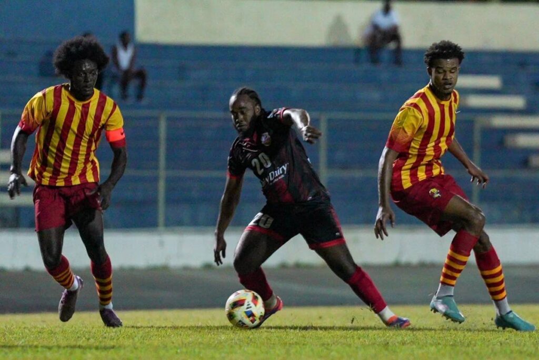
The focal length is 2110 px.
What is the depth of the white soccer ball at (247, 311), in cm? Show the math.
Edge pixels: (224, 309), (264, 309)
Physical size: about 30.8 cm
Apparent size = 264 - 224 = 40 px
Distance = focal length * physical size / apparent size = 2110 * 30.8 / 40 = 1624.7 cm
